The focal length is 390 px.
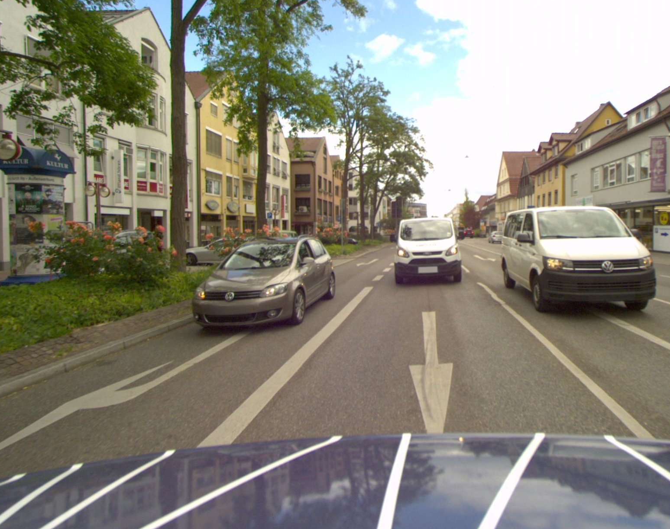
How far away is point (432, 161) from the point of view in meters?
45.0

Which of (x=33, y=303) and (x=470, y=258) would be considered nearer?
(x=33, y=303)

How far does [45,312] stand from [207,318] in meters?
2.54

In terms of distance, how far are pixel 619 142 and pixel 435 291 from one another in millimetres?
24584

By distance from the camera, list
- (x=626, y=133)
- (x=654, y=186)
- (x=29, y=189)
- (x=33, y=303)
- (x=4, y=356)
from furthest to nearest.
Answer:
(x=626, y=133)
(x=654, y=186)
(x=29, y=189)
(x=33, y=303)
(x=4, y=356)

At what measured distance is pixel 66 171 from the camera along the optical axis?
44.1ft

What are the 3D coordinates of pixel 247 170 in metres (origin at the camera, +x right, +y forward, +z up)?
(-7.97, 39.93, 9.25)

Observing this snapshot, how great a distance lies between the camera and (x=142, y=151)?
26409 millimetres

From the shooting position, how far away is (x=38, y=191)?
12812mm

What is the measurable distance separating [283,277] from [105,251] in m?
3.93

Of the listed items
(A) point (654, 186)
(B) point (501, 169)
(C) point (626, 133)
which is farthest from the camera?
(B) point (501, 169)

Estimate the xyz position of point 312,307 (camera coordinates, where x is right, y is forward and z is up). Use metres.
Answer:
(-0.33, 8.07, -0.84)

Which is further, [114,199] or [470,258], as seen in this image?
[114,199]

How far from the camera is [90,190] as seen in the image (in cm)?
2032

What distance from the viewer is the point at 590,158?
29.3m

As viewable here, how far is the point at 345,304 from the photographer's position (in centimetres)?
953

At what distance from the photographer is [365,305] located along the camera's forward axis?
9186 mm

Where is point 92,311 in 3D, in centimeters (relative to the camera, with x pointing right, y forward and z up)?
(-403, 783, -76)

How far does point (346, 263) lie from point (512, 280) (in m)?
14.1

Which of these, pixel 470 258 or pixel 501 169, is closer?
pixel 470 258

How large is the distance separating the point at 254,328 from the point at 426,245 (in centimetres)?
658

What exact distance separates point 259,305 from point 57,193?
9.94 m

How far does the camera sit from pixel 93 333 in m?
7.43
